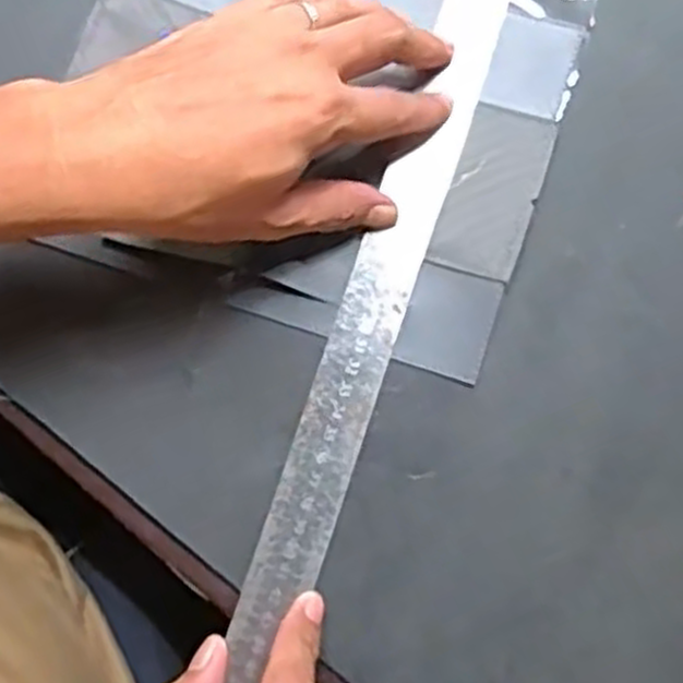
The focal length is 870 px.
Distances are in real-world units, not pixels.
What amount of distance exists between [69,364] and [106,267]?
0.045 m

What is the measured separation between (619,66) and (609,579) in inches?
9.09

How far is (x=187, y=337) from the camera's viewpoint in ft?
1.263

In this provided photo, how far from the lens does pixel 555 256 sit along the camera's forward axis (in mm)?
382

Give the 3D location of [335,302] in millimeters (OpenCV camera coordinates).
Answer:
(-2, -17, 381)

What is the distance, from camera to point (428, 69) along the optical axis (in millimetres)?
392

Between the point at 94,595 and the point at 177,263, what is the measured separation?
18.4 centimetres

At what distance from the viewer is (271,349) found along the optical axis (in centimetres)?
38.2

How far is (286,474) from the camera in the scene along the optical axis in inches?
14.76

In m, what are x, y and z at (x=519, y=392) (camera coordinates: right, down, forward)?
(0.078, 0.022, 0.377)

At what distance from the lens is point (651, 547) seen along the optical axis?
0.369 m

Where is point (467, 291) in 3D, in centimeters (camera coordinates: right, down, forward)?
(5.6, -2.2, 38.0)

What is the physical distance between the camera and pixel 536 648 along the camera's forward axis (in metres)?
0.364

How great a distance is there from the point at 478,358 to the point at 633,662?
0.139 meters

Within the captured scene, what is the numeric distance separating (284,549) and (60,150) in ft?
0.604

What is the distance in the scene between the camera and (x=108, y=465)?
0.382 metres

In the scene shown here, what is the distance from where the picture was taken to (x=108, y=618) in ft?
1.490

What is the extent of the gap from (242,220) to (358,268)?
0.231 feet
